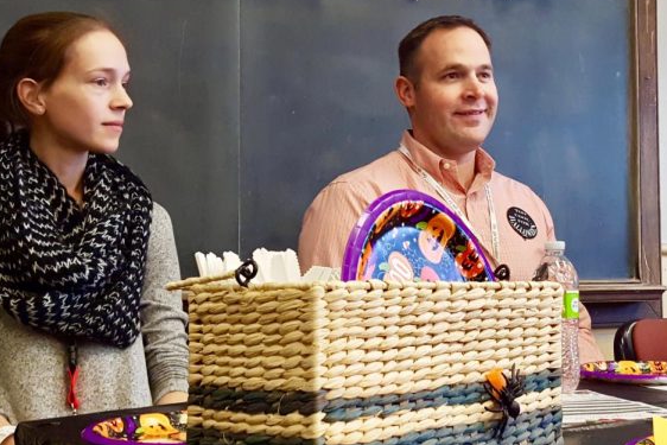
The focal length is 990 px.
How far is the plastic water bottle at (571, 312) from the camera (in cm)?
136.9
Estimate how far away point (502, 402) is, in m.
0.806
